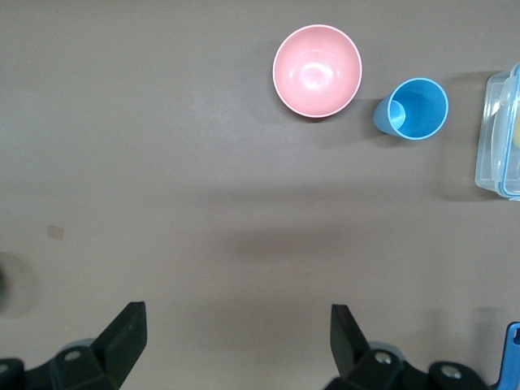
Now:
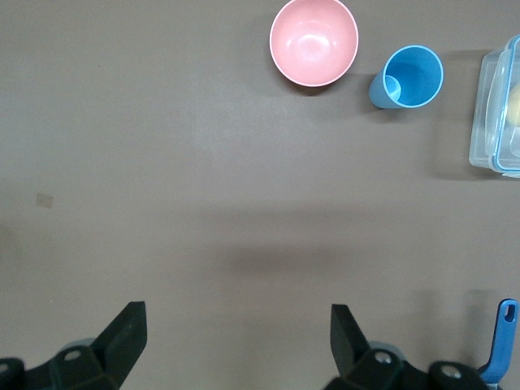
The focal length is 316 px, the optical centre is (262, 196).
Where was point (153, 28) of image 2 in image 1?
[156, 59]
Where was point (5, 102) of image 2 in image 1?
[13, 138]
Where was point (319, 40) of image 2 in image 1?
[322, 69]
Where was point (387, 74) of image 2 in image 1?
[393, 100]
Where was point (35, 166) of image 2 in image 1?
[45, 198]
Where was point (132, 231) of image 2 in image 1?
[142, 259]
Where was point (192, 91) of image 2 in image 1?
[196, 121]
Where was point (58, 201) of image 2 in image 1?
[68, 231]
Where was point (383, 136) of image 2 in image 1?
[388, 160]
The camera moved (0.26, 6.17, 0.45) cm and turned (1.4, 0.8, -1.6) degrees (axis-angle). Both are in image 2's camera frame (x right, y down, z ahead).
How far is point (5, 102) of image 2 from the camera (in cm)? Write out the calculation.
In image 1: (13, 138)
Lens distortion: small
Without the rotation = (13, 138) rotated by (-1.4, -0.8, 1.6) degrees = (9, 138)
Parallax in y = 138 − 102 = 36 px
Pixels from centre = 138 − 196 = -58 px
Depth = (focal length × move down − pixels from centre × move ahead) ÷ parallax = (316 × 6.17 − (-58) × 0.45) ÷ 36 = (1949.72 − (-26.1)) ÷ 36 = 1975.82 ÷ 36 = 54.9 cm
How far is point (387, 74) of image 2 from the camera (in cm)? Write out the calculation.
In image 1: (393, 100)
Lens distortion: small
Without the rotation = (393, 100) rotated by (-1.4, -0.8, 1.6) degrees = (389, 112)
Parallax in y = 112 − 74 = 38 px
Pixels from centre = 112 − 196 = -84 px
Depth = (focal length × move down − pixels from centre × move ahead) ÷ parallax = (316 × 6.17 − (-84) × 0.45) ÷ 38 = (1949.72 − (-37.8)) ÷ 38 = 1987.52 ÷ 38 = 52.3 cm
